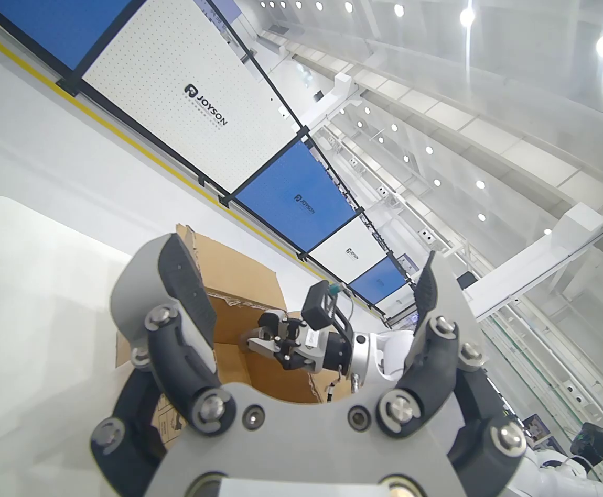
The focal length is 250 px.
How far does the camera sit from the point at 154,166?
6.629ft

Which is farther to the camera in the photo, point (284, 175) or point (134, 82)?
point (284, 175)

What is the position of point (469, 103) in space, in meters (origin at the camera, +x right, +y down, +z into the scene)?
(5.005, -4.342, 7.004)

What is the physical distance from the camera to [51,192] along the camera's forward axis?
1142 millimetres

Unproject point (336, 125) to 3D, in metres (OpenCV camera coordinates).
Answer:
(1.402, -4.872, 9.723)

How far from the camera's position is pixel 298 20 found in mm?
8428

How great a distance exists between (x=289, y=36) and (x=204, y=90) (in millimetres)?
9111

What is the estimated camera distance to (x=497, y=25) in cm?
511.4

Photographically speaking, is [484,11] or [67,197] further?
[484,11]

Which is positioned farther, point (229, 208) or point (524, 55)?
point (524, 55)

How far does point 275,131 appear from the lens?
2.37 meters

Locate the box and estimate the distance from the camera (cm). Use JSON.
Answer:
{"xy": [241, 275], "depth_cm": 53.8}

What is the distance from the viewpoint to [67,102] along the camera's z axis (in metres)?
1.59

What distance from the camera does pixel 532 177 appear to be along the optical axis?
6260 millimetres

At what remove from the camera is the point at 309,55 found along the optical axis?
338.94 inches

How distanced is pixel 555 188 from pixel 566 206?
0.76 meters

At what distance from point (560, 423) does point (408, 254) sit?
6728mm

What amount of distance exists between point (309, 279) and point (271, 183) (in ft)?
4.86
